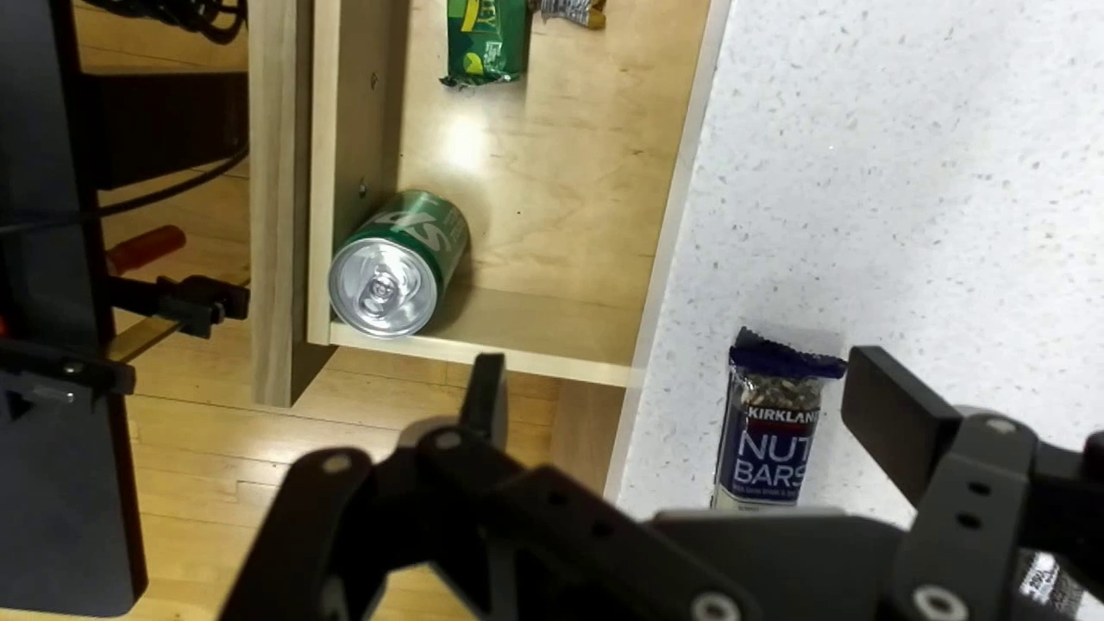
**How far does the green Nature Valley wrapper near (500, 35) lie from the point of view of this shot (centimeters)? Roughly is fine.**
Approximately 33 cm.

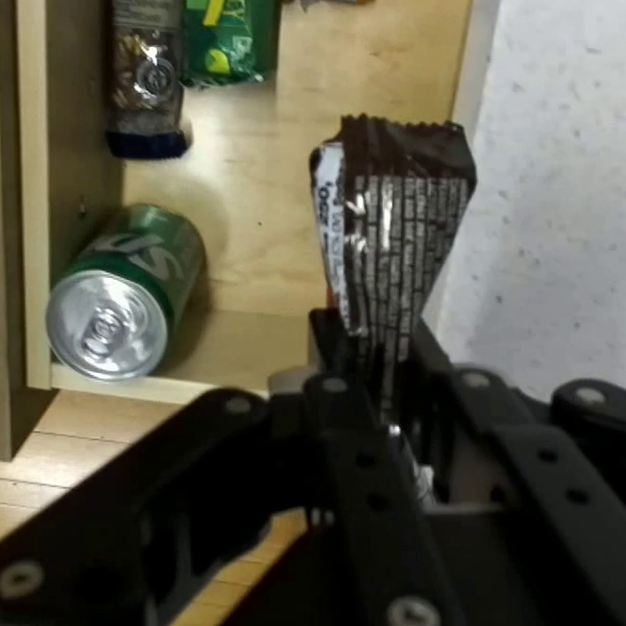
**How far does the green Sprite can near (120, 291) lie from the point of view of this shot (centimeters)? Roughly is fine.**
Approximately 29 cm.

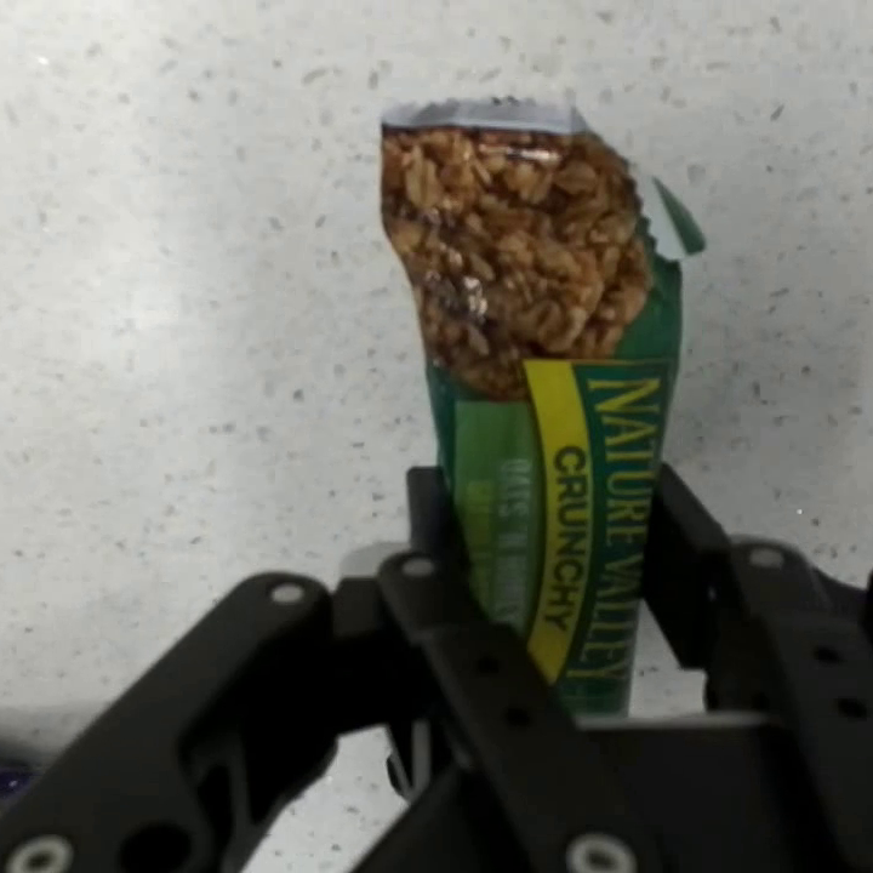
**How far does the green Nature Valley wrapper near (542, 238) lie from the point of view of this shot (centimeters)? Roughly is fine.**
Approximately 13 cm.

